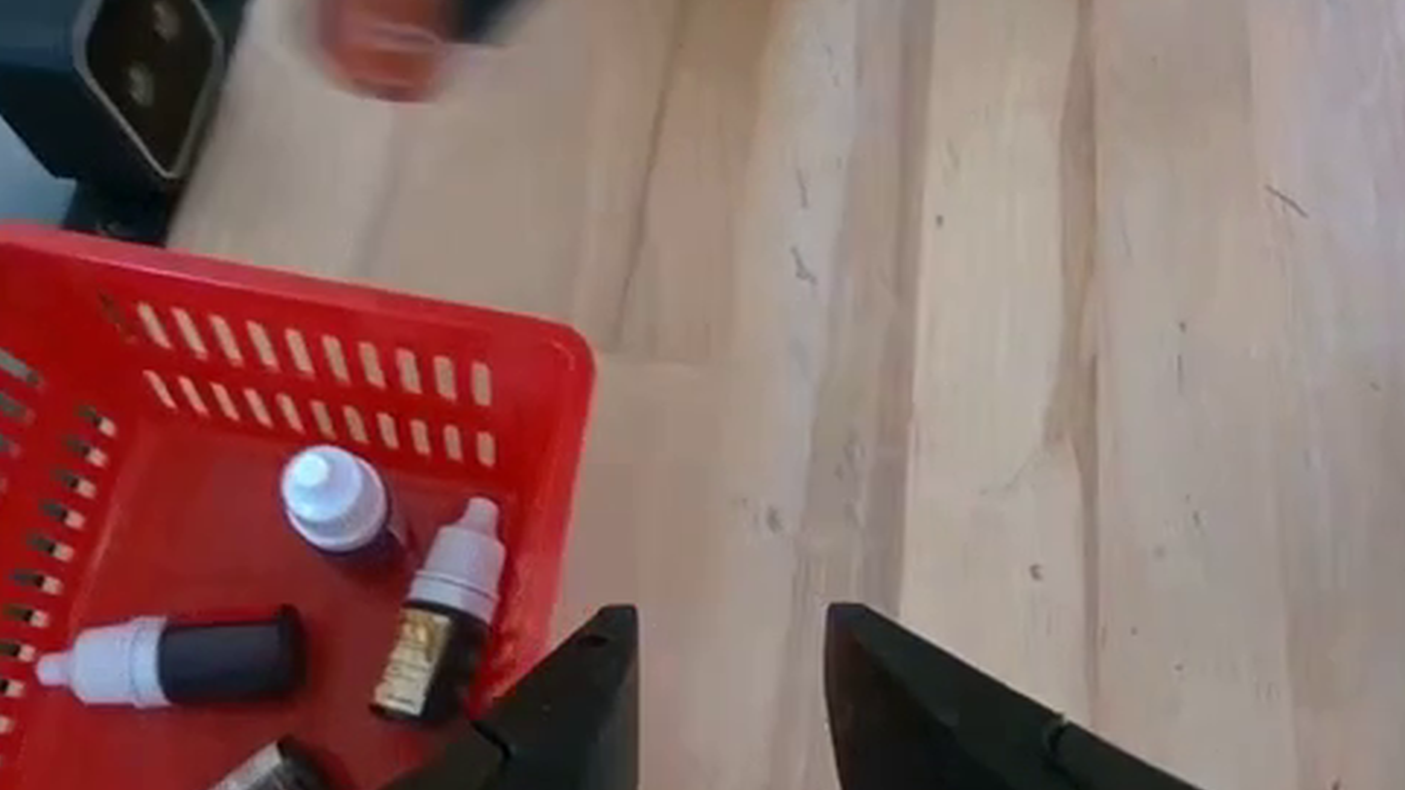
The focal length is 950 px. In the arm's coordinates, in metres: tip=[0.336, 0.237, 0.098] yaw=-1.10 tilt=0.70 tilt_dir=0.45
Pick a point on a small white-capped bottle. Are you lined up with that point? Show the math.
Small white-capped bottle: pixel (447, 616)
Going straight down, the gripper lands at: (680, 722)
Gap right in the picture ≈ -0.046 m
Gap up in the picture ≈ 0.017 m
Picture right, in the arm's axes = (cos(yaw), sin(yaw)) = (cos(-1.10), sin(-1.10)) = (0.454, -0.891)
Picture up, in the arm's axes = (-sin(yaw), cos(yaw)) = (0.891, 0.454)
Move = gap right × picture right + gap up × picture up = -0.046 × (0.454, -0.891) + 0.017 × (0.891, 0.454) = (-0.006, 0.049) m
New position = tip + move = (0.336, 0.237) + (-0.006, 0.049) = (0.330, 0.286) m
Length of the move = √((-0.006)² + 0.049²) = 0.049 m
Lined up (within 0.02 m)? 0.049 ≥ 0.02, so no
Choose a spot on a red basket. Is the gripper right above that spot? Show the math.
Red basket: pixel (118, 377)
Going straight down, the gripper lands at: (680, 722)
Gap right in the picture ≈ -0.116 m
Gap up in the picture ≈ 0.065 m
Picture right, in the arm's axes = (cos(yaw), sin(yaw)) = (cos(-1.10), sin(-1.10)) = (0.454, -0.891)
Picture up, in the arm's axes = (-sin(yaw), cos(yaw)) = (0.891, 0.454)
Move = gap right × picture right + gap up × picture up = -0.116 × (0.454, -0.891) + 0.065 × (0.891, 0.454) = (0.005, 0.133) m
New position = tip + move = (0.336, 0.237) + (0.005, 0.133) = (0.341, 0.370) m
Length of the move = √(0.005² + 0.133²) = 0.133 m
Lined up (within 0.02 m)? 0.133 ≥ 0.02, so no
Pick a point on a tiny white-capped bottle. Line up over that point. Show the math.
Tiny white-capped bottle: pixel (336, 502)
Going straight down, the gripper lands at: (680, 722)
Gap right in the picture ≈ -0.064 m
Gap up in the picture ≈ 0.033 m
Picture right, in the arm's axes = (cos(yaw), sin(yaw)) = (cos(-1.10), sin(-1.10)) = (0.454, -0.891)
Picture up, in the arm's axes = (-sin(yaw), cos(yaw)) = (0.891, 0.454)
Move = gap right × picture right + gap up × picture up = -0.064 × (0.454, -0.891) + 0.033 × (0.891, 0.454) = (0.000, 0.072) m
New position = tip + move = (0.336, 0.237) + (0.000, 0.072) = (0.336, 0.309) m
Length of the move = √(0.000² + 0.072²) = 0.072 m
Lined up already (within 0.02 m)? 0.072 ≥ 0.02, so no
